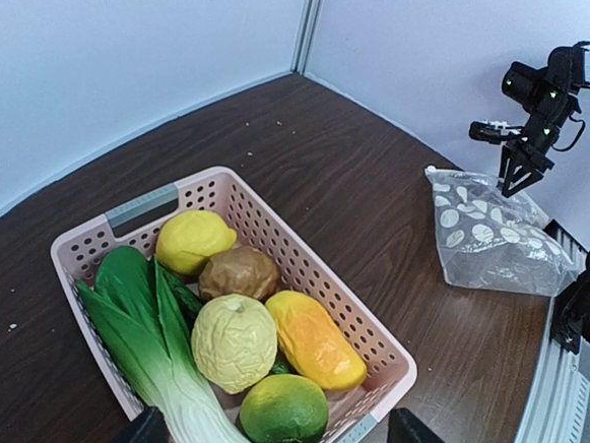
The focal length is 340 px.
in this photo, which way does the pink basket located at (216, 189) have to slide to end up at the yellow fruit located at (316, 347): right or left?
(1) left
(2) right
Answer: (2) right
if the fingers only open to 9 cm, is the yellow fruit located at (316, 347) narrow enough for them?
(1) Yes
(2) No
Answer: (1) Yes
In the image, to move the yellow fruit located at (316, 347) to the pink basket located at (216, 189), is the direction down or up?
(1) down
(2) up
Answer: (2) up
